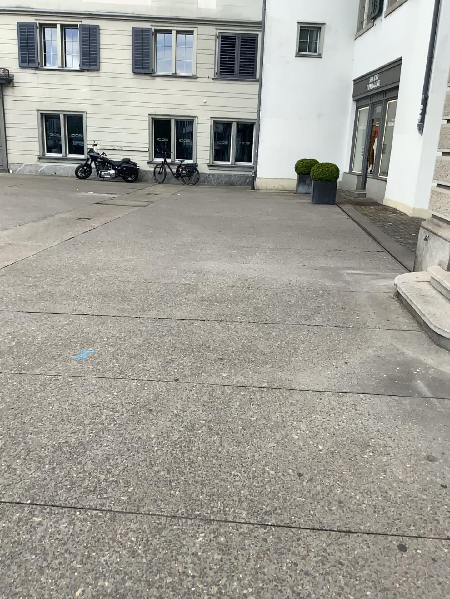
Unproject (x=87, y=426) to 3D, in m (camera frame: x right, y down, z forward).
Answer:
(-0.69, 0.67, 2.51)

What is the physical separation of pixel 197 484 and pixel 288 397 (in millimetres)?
920

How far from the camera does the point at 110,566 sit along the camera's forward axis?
1.68m

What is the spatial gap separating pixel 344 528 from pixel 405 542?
0.22 meters

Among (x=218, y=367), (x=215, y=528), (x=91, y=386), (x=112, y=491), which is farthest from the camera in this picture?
(x=218, y=367)

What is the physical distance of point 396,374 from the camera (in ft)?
10.5

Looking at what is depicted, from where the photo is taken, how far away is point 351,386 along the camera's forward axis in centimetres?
302

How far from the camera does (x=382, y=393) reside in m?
2.94

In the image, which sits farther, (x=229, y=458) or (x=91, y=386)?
(x=91, y=386)

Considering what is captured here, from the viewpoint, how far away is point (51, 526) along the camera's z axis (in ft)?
6.05

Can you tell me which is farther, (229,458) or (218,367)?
(218,367)

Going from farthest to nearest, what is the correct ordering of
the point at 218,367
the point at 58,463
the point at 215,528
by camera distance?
the point at 218,367 → the point at 58,463 → the point at 215,528

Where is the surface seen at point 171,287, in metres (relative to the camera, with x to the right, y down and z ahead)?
(-0.53, -0.05, 4.95)

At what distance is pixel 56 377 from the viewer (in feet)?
9.94

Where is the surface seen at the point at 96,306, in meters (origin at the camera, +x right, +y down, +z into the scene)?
(-1.12, 0.12, 4.34)

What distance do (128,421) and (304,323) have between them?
1.91 m

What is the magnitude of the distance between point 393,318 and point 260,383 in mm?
1696

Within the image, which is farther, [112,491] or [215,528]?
[112,491]

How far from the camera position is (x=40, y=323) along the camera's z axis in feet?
12.8

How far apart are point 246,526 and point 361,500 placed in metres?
0.50

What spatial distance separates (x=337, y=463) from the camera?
2268 mm

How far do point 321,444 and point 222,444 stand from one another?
476 mm

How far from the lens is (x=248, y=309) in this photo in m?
4.37
